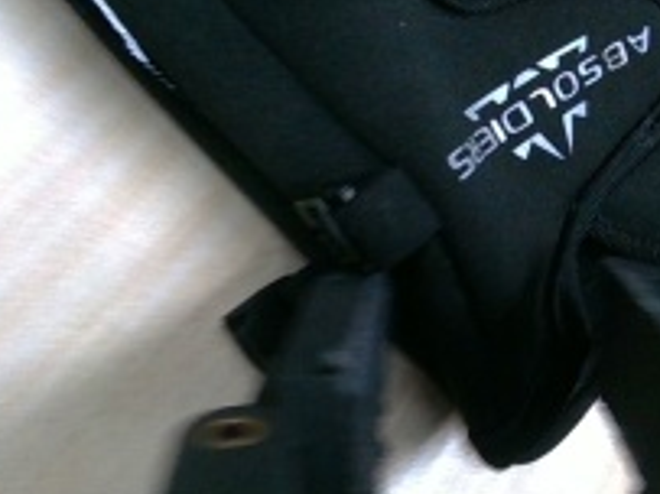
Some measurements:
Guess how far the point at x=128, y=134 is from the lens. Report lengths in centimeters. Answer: 11
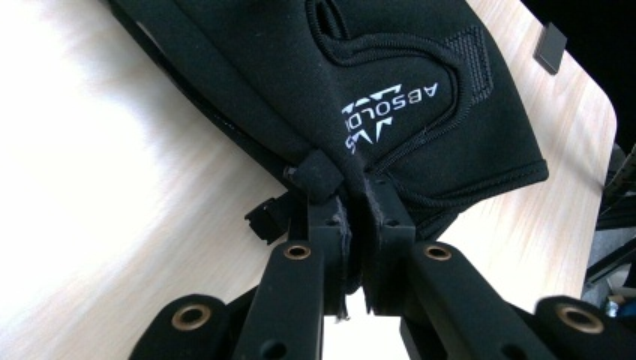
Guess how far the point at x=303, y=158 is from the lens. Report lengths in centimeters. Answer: 9
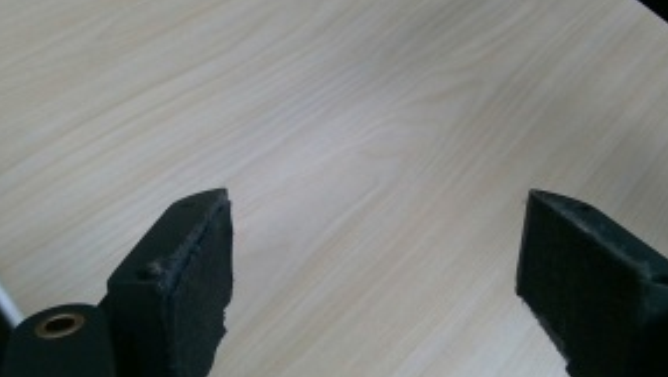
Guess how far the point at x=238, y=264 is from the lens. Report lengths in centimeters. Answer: 28
